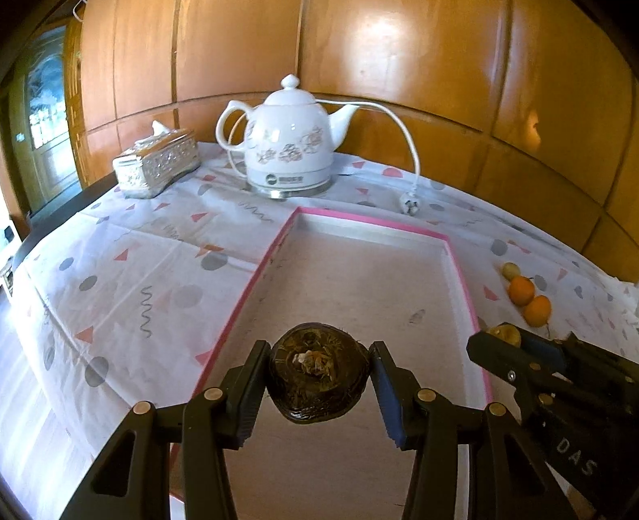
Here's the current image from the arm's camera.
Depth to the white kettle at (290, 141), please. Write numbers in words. thirty-three centimetres
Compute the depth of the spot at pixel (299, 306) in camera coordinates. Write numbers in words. twenty-one centimetres
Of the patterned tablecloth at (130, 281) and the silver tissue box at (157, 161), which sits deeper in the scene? the silver tissue box
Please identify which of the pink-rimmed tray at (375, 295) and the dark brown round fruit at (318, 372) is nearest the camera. the dark brown round fruit
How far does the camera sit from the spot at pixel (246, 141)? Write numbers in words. thirty-five centimetres
